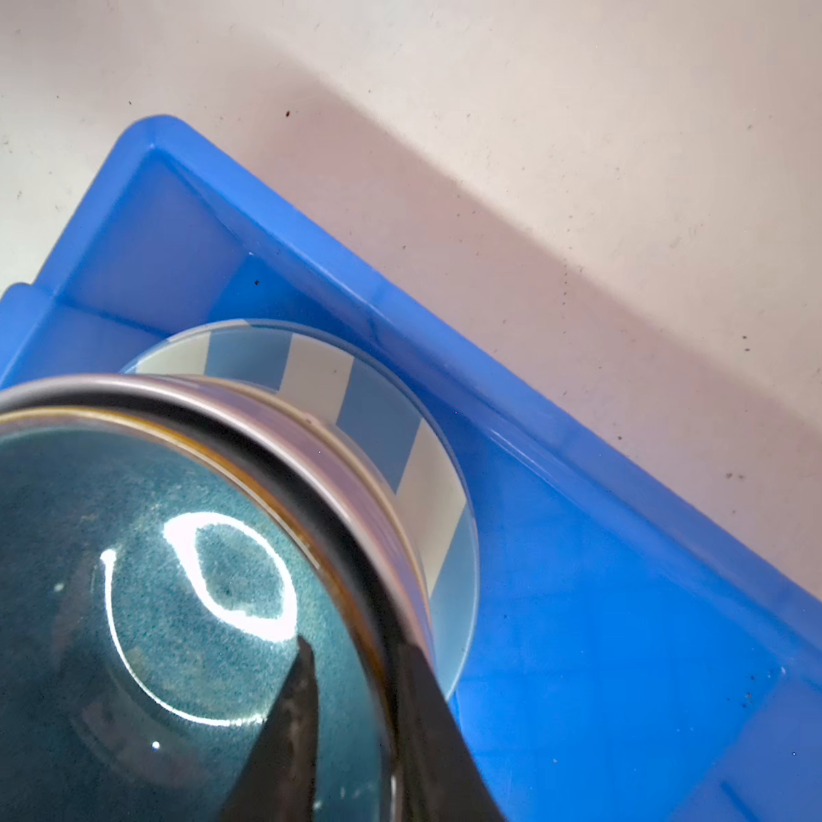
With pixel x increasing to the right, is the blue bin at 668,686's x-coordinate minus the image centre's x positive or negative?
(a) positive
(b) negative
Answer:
a
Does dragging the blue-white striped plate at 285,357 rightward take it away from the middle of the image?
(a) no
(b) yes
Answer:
a
